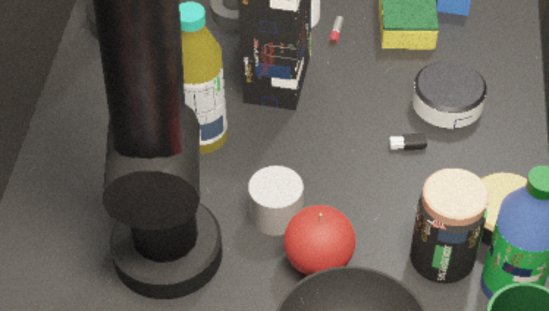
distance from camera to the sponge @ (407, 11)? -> 121.7 centimeters
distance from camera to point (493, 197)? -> 102.1 centimeters
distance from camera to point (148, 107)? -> 80.7 centimeters
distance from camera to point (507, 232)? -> 89.5 centimeters
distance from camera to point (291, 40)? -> 107.4 centimeters
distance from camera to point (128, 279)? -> 97.3 centimeters
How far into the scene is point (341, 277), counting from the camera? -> 96.1 centimeters
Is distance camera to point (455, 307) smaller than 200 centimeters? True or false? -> true
